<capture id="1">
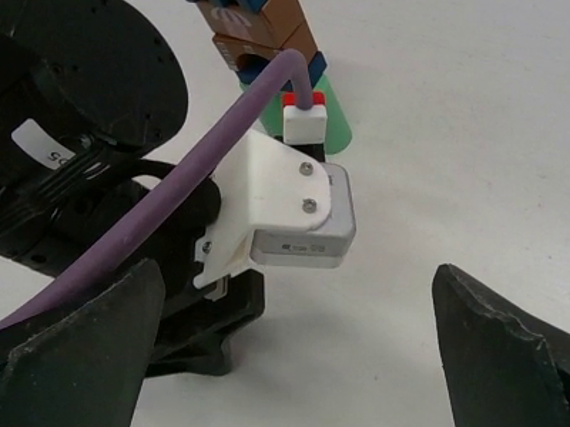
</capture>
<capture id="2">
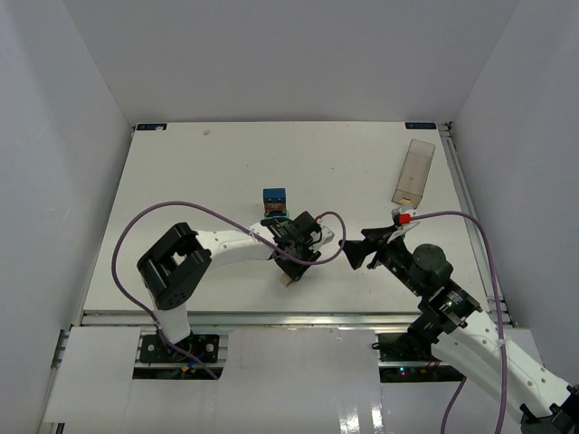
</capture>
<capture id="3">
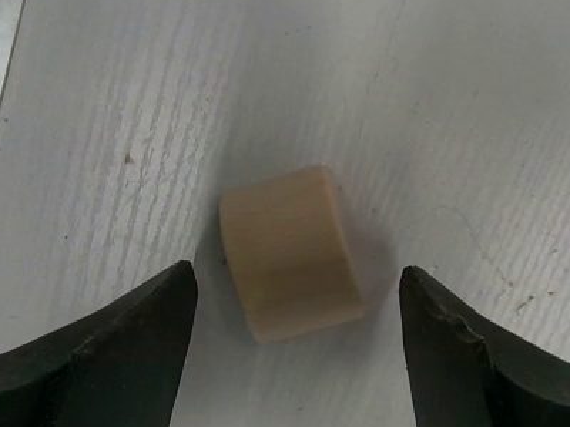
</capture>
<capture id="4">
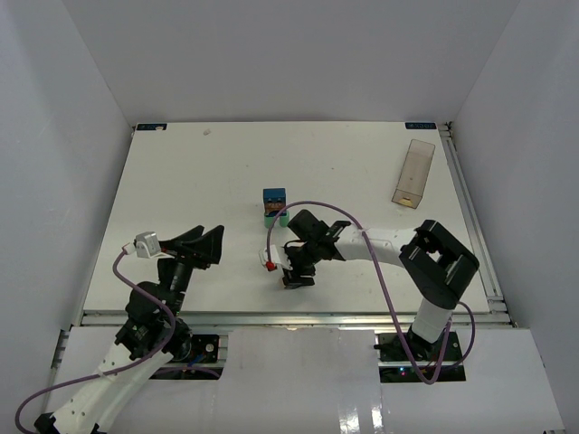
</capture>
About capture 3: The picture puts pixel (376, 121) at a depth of 15.0 cm.
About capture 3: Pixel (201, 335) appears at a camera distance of 16.3 cm.
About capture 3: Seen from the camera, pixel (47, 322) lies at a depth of 16.4 cm.
